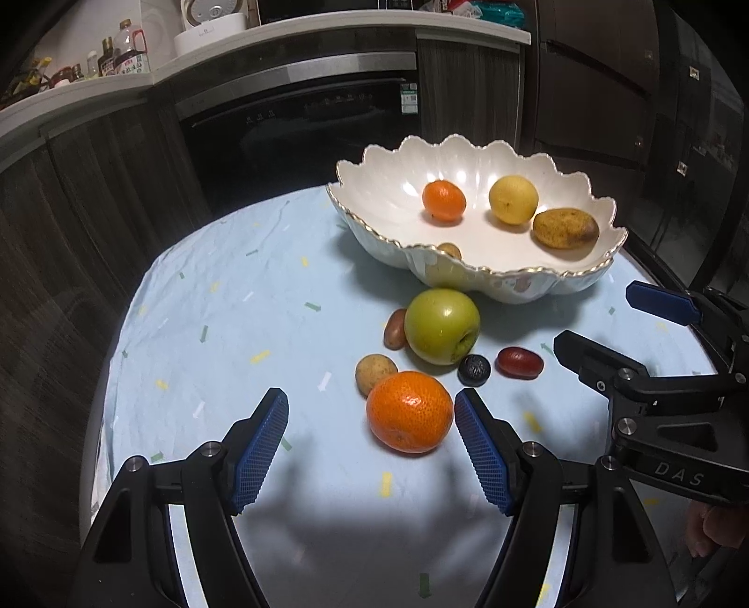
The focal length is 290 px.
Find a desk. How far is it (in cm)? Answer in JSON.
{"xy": [224, 304], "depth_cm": 24.1}
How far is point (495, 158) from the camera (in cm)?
31.4
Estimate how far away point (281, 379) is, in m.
0.188
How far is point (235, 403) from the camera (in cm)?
17.6
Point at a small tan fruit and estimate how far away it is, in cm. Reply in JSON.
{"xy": [375, 372], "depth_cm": 16.5}
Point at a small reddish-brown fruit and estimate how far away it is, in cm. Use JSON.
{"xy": [396, 328], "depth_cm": 19.5}
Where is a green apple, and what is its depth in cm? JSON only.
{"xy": [441, 326], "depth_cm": 16.1}
